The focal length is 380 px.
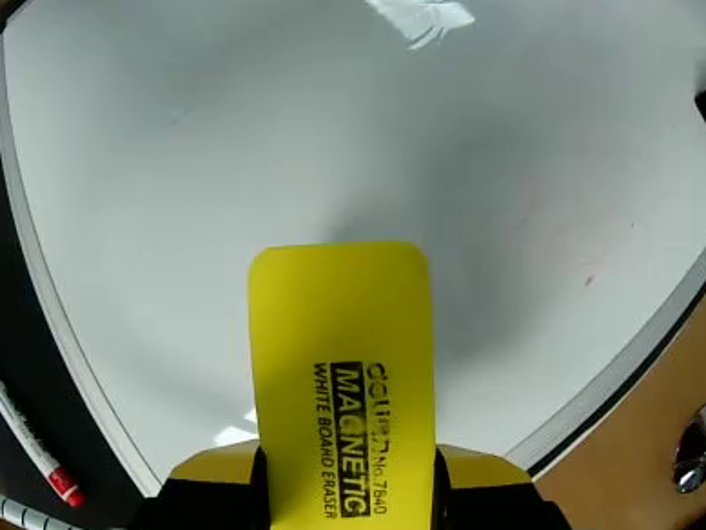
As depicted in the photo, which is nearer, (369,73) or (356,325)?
(356,325)

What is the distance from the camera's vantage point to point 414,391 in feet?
0.291

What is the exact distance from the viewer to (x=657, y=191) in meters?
0.191

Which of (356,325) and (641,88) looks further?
(641,88)

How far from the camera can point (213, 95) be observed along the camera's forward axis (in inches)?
7.82

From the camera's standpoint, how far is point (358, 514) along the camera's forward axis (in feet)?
0.270

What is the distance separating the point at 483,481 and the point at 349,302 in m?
0.054

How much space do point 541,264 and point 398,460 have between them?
14.3 cm

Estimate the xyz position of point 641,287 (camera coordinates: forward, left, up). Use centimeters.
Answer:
(18.4, -17.5, -1.1)

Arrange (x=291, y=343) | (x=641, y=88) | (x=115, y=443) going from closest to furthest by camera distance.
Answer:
(x=291, y=343) < (x=115, y=443) < (x=641, y=88)

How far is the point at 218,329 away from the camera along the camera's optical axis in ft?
0.599

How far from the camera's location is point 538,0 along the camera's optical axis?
0.686 feet

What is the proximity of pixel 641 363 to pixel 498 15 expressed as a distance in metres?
0.243

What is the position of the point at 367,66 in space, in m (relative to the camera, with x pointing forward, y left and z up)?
(0.200, -0.008, 0.115)

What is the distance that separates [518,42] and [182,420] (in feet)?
0.995

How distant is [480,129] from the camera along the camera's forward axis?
0.638ft

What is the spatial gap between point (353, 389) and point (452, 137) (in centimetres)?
15.4

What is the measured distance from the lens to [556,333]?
0.181 metres

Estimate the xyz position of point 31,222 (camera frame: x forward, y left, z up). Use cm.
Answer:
(19.1, 21.8, 3.2)

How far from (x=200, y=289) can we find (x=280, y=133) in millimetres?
92

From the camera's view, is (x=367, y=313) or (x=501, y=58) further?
(x=501, y=58)

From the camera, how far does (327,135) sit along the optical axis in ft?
0.637

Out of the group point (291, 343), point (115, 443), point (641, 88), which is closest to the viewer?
point (291, 343)
